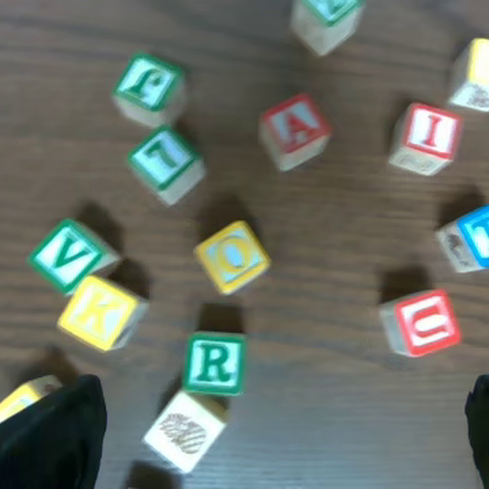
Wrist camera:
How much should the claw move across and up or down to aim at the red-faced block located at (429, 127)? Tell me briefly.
Move 8.7 centimeters to the right and 2.0 centimeters up.
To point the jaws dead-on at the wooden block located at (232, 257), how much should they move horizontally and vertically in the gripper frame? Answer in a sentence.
Move the gripper 2.7 centimeters to the left and 3.9 centimeters down.
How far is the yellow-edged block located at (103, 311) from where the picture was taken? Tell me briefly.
It's about 22.9 centimeters away.
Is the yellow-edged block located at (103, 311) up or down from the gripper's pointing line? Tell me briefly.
Go down.
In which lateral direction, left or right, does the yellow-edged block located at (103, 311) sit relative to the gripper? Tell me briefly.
For the yellow-edged block located at (103, 311), it's left.
